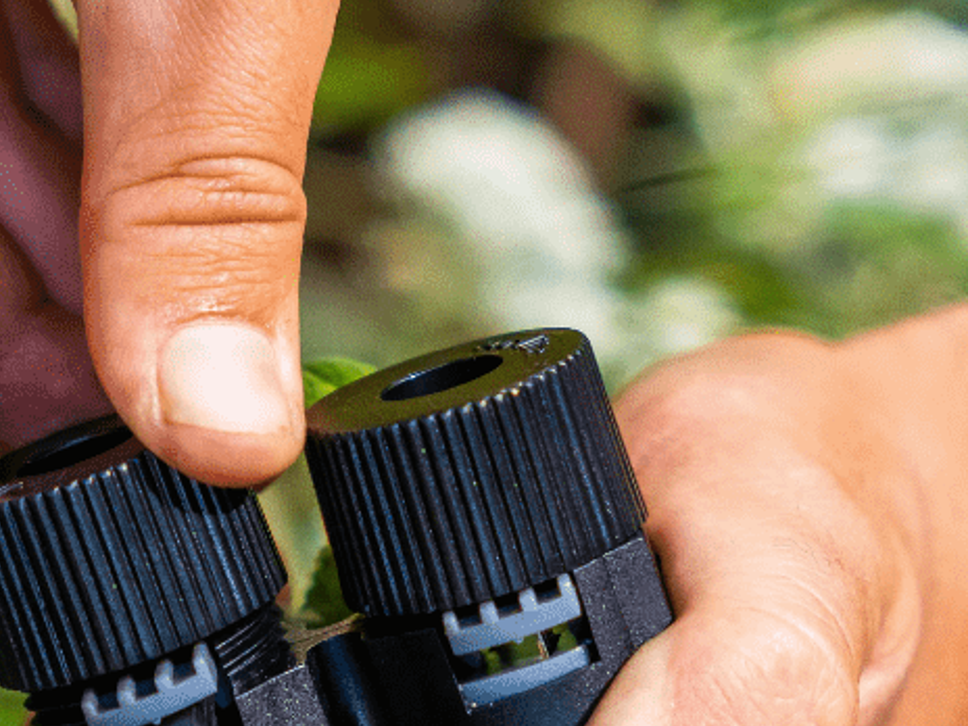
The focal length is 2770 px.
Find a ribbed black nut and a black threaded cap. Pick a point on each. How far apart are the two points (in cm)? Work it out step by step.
Ribbed black nut: at (472, 470), depth ≈ 26.2 cm
Black threaded cap: at (103, 555), depth ≈ 26.4 cm
Offset in the image plane ≈ 3.6 cm
Depth offset = 26.4 − 26.2 = 0.2 cm
Total distance = √(offset in the image plane² + depth offset²) = √(3.6² + 0.2²) = 3.6 cm
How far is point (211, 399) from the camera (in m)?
0.272
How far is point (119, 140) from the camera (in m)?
0.281
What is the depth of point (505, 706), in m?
0.271
